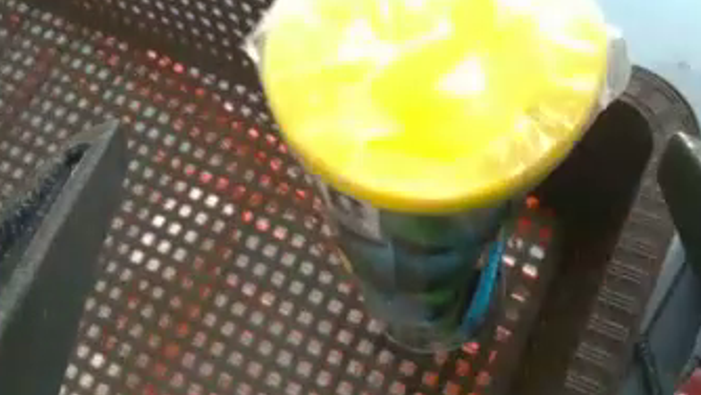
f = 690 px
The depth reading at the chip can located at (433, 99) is 13 cm.
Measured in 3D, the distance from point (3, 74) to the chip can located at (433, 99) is 38 cm.
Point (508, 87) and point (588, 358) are 15 cm apart.
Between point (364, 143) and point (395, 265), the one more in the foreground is point (364, 143).
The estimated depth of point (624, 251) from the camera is 26 cm.
